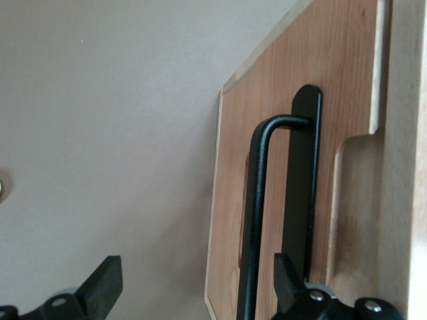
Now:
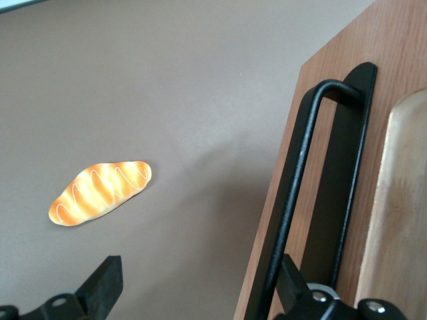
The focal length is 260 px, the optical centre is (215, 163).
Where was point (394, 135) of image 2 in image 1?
moved
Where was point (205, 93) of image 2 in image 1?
[34, 78]
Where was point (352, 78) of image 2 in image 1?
moved
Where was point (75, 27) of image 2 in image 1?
out of view
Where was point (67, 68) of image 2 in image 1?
out of view
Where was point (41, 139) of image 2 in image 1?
out of view
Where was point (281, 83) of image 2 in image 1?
[127, 41]
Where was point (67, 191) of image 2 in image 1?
out of view
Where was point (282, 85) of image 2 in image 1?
[129, 42]
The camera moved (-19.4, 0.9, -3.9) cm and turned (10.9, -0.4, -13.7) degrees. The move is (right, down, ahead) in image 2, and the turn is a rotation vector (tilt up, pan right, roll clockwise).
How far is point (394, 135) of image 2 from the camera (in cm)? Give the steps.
Match in image 1: it moved, so can't triangulate
Depth ≈ 13.5 cm
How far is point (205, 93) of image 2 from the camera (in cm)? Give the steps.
Match in image 1: (34, 78)
Lens distortion: small
Without the rotation = (34, 78) rotated by (-10.9, 0.4, 13.7) degrees = (65, 93)
Disparity in x = 65 − 205 = -140 px
Pixels from centre = 65 − 215 = -150 px
Depth = (focal length × move right − pixels from centre × move ahead) ÷ disparity = (260 × (-19.4) − (-150) × (-3.9)) ÷ (-140) = (-5044 − 585) ÷ (-140) = -5629 ÷ (-140) = 40.2 cm
